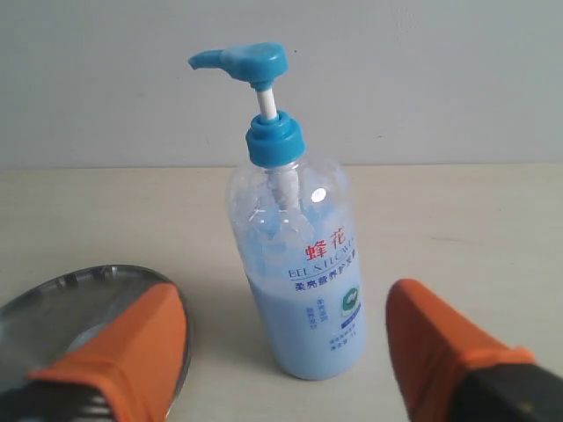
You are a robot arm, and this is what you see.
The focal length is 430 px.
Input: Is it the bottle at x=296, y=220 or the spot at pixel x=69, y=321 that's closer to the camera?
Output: The bottle at x=296, y=220.
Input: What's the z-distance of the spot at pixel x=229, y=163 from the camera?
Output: ~648 mm.
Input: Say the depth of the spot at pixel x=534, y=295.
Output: ~378 mm.
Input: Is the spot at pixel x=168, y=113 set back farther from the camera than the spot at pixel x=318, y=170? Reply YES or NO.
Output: YES.
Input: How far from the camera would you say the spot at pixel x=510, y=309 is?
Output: ~371 mm.
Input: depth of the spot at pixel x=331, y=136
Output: ~571 mm.
